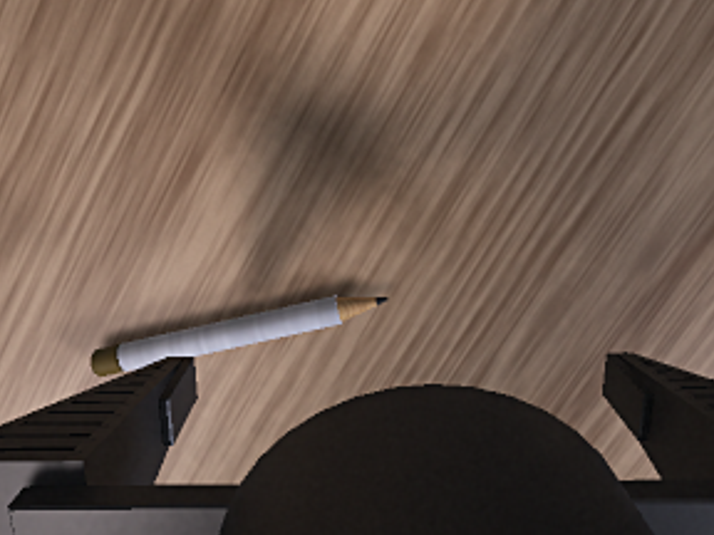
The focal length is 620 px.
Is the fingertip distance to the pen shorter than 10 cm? yes
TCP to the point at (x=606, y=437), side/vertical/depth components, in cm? right: 7.1 / down: 4.0 / forward: 3.3
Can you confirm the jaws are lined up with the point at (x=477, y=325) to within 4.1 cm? yes
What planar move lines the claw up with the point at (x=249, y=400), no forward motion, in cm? left: 4.7 / down: 2.5
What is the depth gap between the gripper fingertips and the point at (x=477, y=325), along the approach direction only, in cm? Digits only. 3.2
